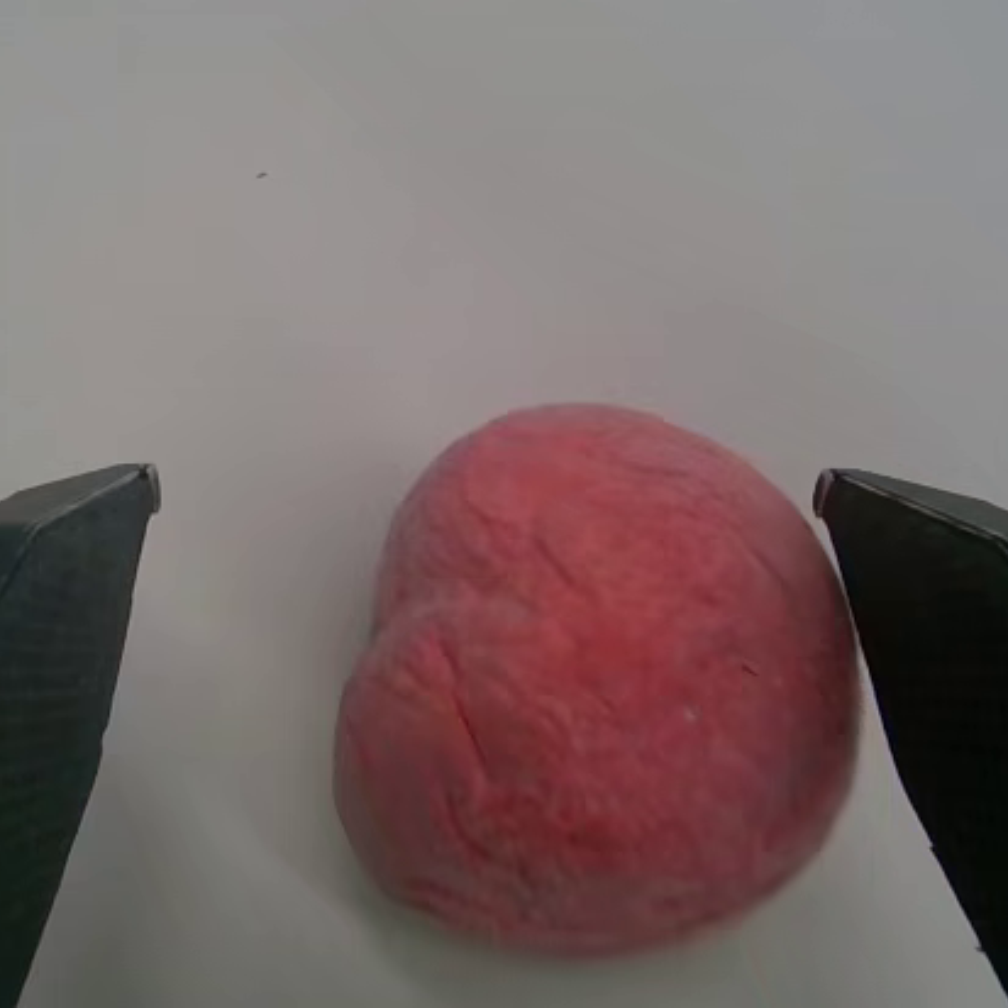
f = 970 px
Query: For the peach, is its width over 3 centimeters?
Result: Yes.
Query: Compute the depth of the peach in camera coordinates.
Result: About 7.8 centimeters from the camera.
